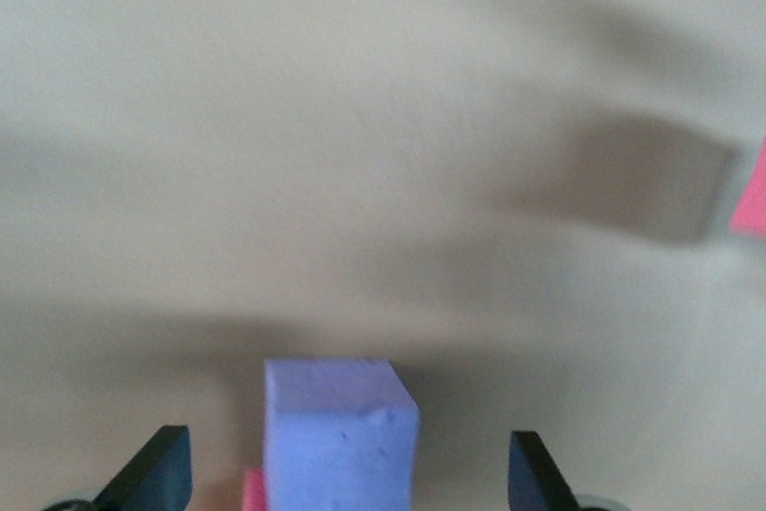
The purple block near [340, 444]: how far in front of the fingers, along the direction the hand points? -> It's 4.4 cm.
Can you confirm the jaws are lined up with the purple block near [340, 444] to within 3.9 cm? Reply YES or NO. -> YES.
